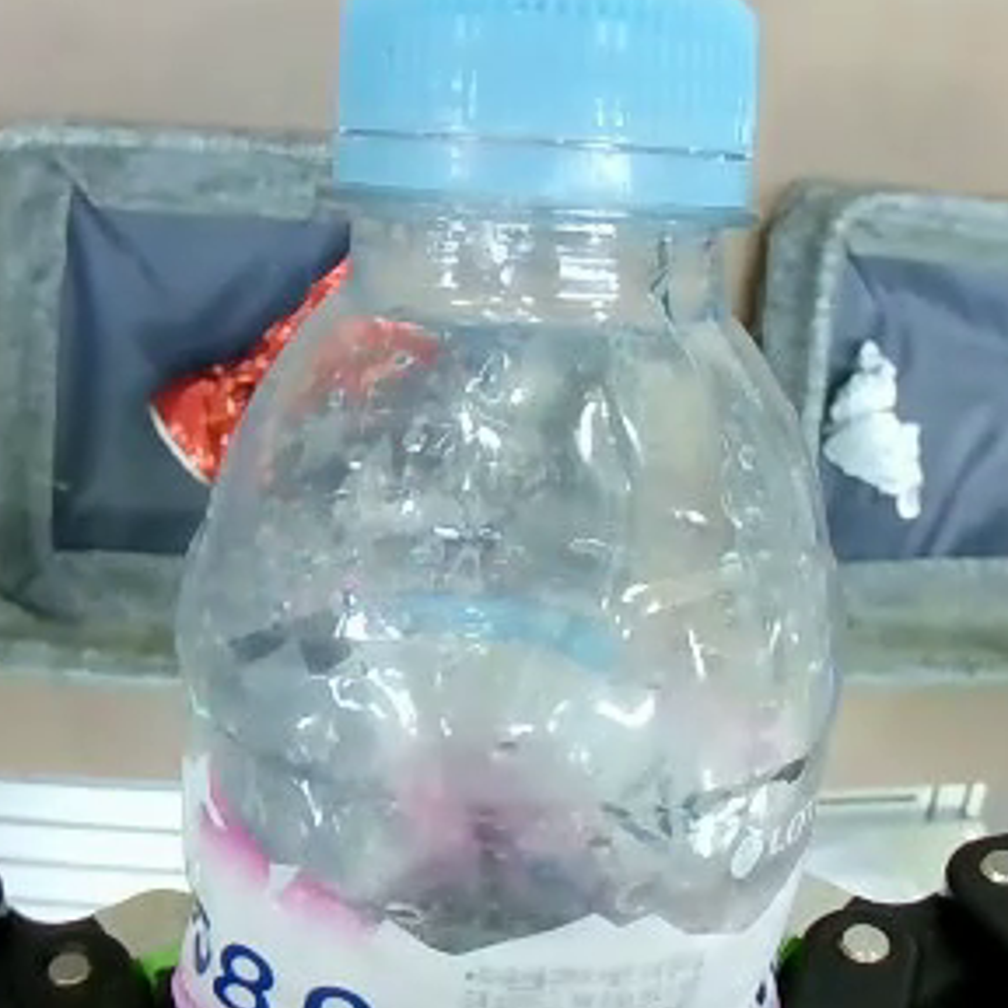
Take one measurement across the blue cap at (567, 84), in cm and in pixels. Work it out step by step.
Physical size ≈ 3.2 cm
Opposite edges: (340, 73), (752, 94)
Size in pixels = √((752 - 340)² + (94 - 73)²) = 413 px
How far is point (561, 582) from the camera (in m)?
0.088
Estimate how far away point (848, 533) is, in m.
0.620
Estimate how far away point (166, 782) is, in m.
0.609
